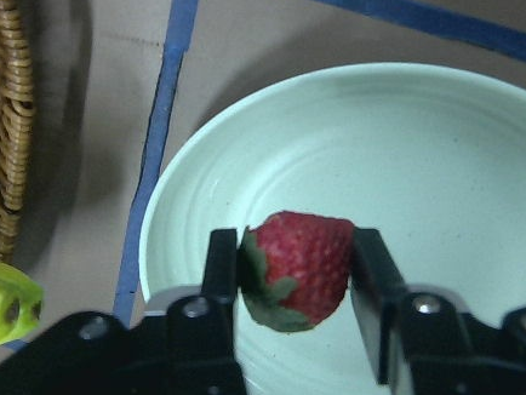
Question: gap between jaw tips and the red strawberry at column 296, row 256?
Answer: About 20mm.

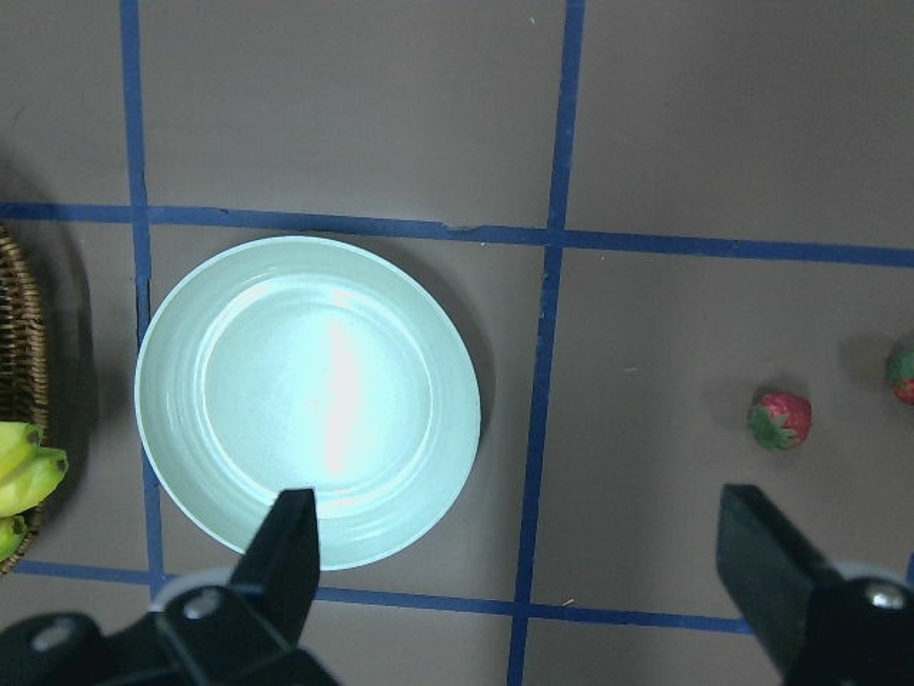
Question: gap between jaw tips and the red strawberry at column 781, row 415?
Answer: About 261mm.

